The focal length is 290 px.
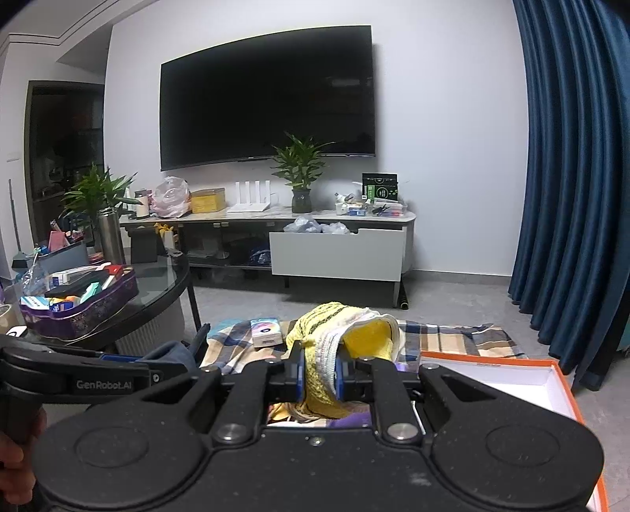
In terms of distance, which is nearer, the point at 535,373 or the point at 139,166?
the point at 535,373

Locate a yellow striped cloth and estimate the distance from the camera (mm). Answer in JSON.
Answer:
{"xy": [339, 335], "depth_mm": 119}

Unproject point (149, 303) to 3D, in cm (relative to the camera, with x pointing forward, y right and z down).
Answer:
(52.6, -34.1, 5.5)

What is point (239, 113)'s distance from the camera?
1.43m

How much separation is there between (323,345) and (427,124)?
1.57 meters

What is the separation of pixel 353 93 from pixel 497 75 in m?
0.84

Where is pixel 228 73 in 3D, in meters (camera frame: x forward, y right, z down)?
(1.351, -0.513, -1.166)

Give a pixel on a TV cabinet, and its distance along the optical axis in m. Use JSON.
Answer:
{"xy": [339, 252], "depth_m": 1.222}

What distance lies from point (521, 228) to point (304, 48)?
1501mm

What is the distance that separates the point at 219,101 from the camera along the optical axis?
141.9cm

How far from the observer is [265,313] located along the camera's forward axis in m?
1.35

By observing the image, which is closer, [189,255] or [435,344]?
[435,344]

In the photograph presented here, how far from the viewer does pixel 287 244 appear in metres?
1.25

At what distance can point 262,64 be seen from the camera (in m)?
1.30

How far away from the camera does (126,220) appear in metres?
1.53

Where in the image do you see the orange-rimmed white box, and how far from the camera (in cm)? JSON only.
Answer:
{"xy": [512, 378], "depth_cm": 34.2}

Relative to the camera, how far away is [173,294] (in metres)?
0.59

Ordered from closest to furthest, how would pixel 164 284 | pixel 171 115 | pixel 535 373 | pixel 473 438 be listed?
pixel 473 438 → pixel 535 373 → pixel 164 284 → pixel 171 115

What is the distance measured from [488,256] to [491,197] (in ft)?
1.16

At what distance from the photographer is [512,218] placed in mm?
1380
